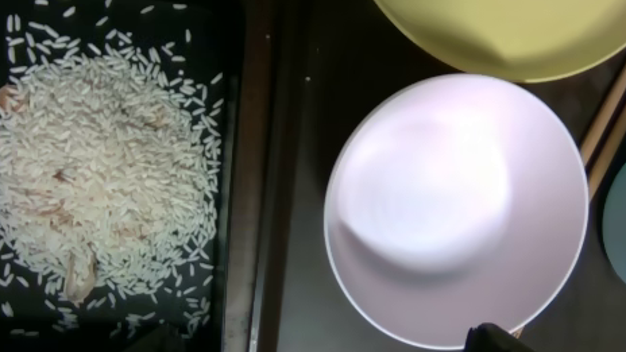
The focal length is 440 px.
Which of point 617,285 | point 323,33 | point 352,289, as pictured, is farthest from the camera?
point 617,285

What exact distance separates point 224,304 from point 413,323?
95 millimetres

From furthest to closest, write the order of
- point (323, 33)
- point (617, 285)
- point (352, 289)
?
point (617, 285), point (323, 33), point (352, 289)

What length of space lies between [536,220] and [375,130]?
0.304 ft

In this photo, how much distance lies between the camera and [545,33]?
23.1 centimetres

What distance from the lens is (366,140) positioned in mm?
218

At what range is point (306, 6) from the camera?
0.710 feet

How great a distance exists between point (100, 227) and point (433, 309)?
16.9 centimetres

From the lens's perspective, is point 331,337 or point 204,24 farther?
point 331,337

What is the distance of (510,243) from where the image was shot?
22.6 cm

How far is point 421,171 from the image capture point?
228 millimetres

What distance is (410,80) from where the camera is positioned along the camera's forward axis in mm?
226

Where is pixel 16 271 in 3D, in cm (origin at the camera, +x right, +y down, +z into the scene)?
(-14.2, 4.6, 21.0)

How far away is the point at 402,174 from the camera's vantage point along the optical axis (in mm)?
226

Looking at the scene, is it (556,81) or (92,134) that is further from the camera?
(556,81)

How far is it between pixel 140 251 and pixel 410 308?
13.7 centimetres

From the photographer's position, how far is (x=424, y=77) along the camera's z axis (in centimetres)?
22.7

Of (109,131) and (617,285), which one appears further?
(617,285)

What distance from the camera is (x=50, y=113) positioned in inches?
8.03

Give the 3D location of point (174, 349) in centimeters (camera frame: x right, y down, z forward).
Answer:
(-3.0, 3.8, 9.4)

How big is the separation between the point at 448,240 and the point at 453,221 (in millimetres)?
11

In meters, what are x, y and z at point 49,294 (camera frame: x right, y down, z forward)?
(-0.129, 0.058, 0.213)

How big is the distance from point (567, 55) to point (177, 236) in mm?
220
